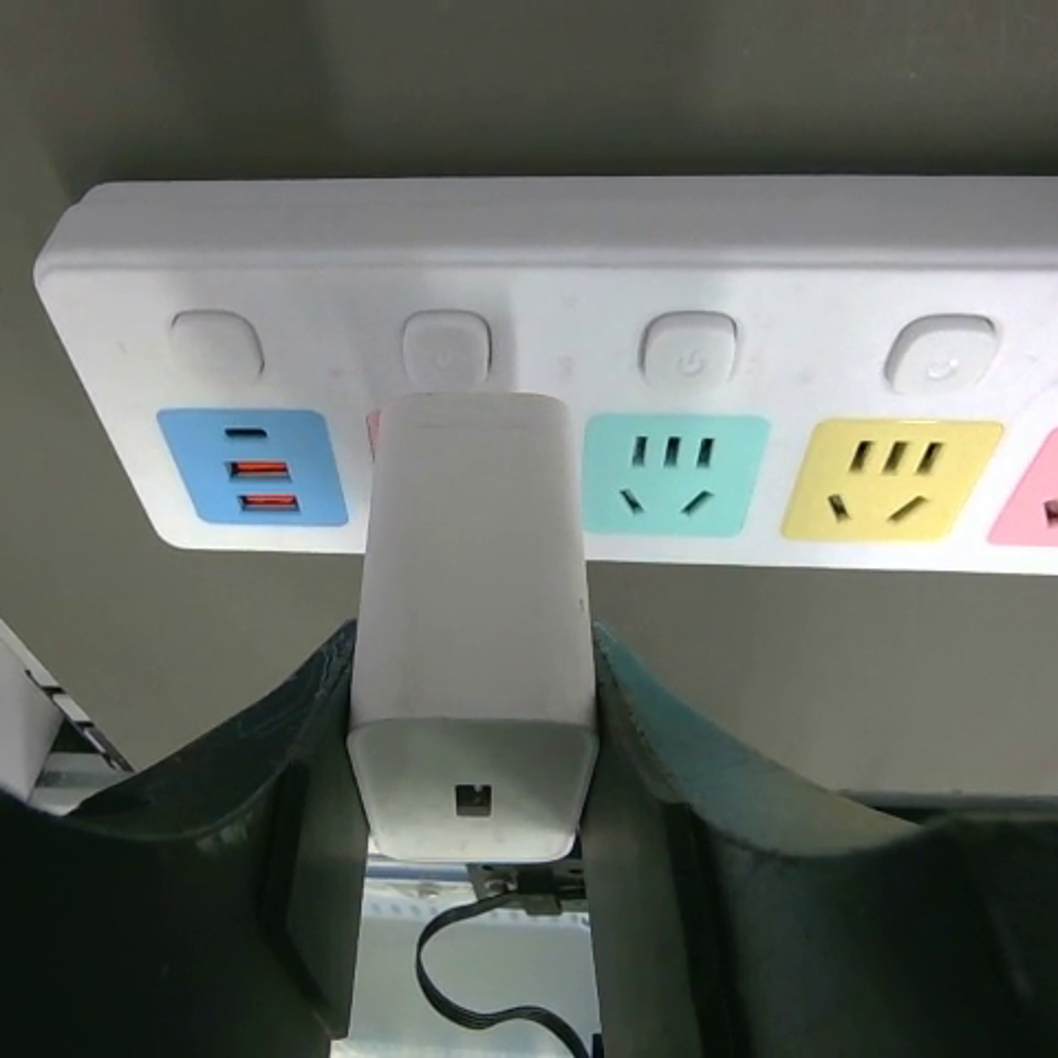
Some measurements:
In 'from the camera, the power strip at pixel x=858, y=373 is on the ___ of the white adapter at pixel x=470, y=743', which option is incorrect, left or right?
Answer:
left
Which way would a fan aimed from the white adapter at pixel x=470, y=743 at the power strip at pixel x=858, y=373 push the air, right or left as seen by the camera?
Answer:
right
